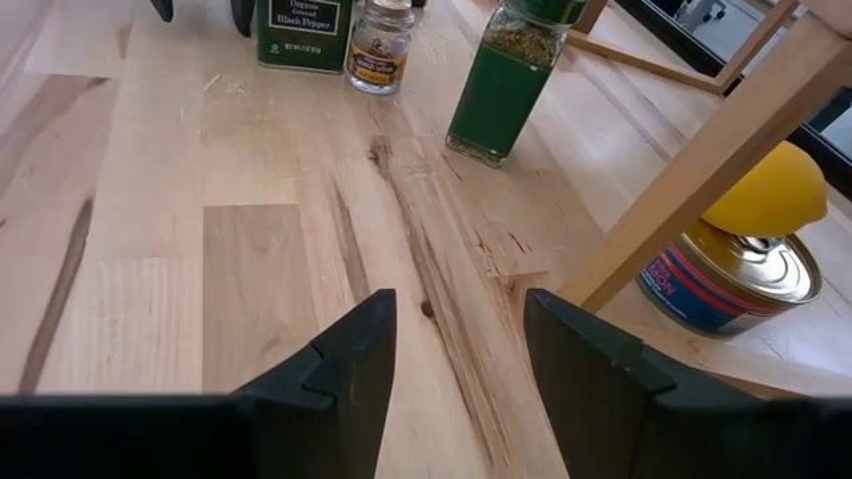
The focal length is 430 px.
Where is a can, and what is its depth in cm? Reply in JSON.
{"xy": [726, 280], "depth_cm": 20.6}
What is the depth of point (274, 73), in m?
0.289
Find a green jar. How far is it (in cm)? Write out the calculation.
Pixel: (527, 27)
Opposite edges: (477, 53), (542, 86)
Span in the image = sqrt((542 - 477)^2 + (86 - 53)^2) = 73 px
Actual span ≈ 4.1 cm
Distance = focal length * actual span / span in the image = 430 * 4.1 / 73 = 24.2 cm
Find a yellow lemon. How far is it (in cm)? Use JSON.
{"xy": [774, 201], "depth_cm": 20.7}
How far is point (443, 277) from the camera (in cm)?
21.6
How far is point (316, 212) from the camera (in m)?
0.221
